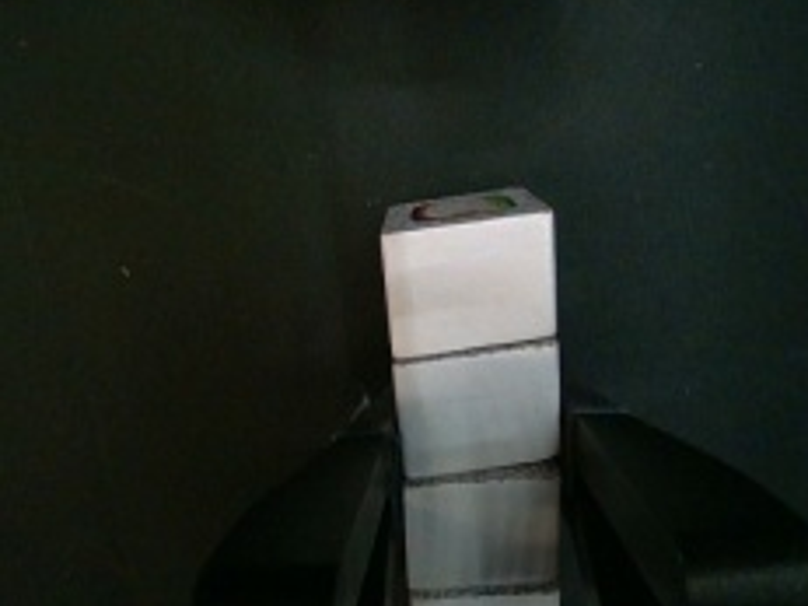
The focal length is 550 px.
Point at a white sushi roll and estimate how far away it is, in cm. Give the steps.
Position in the image: (470, 334)
Opposite edges: (386, 284), (552, 261)
Apparent span = √((552 - 386)² + (284 - 261)²) = 168 px
True span ≈ 3.6 cm
Distance = focal length × true span / apparent span = 550 × 3.6 / 168 = 11.8 cm
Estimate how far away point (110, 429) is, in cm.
16.3
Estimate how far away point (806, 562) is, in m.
0.072
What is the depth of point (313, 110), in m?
0.152
